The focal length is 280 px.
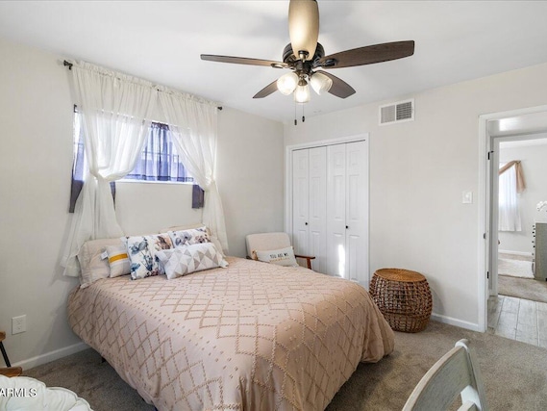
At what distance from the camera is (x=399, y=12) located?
1.74m

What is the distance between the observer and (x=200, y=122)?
318 cm

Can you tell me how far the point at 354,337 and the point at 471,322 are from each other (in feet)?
5.68

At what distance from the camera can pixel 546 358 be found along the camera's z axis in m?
2.22

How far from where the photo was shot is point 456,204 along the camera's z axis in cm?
284

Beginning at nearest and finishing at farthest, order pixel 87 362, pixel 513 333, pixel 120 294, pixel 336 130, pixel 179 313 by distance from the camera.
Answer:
pixel 179 313 < pixel 120 294 < pixel 87 362 < pixel 513 333 < pixel 336 130

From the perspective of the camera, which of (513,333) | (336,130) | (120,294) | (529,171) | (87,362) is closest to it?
(120,294)

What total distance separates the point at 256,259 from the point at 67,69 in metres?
2.56

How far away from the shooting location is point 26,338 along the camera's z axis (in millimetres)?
2158

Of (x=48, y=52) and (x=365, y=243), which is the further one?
(x=365, y=243)

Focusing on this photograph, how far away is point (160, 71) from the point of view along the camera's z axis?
8.39 ft

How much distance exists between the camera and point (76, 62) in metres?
2.33

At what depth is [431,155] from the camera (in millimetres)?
2983

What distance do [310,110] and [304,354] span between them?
9.91 ft

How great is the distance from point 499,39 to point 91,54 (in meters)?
3.13

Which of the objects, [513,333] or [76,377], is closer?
[76,377]

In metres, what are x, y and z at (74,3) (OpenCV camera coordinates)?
(-1.21, -1.22, 1.70)

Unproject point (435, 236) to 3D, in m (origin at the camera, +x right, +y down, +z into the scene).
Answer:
(1.73, 0.33, 2.97)

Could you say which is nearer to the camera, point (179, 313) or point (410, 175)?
point (179, 313)

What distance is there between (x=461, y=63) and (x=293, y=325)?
2558 millimetres

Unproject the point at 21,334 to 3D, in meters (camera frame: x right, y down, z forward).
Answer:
(-1.92, 0.98, 2.14)

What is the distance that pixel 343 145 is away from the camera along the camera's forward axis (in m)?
3.68

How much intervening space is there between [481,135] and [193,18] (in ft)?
8.90
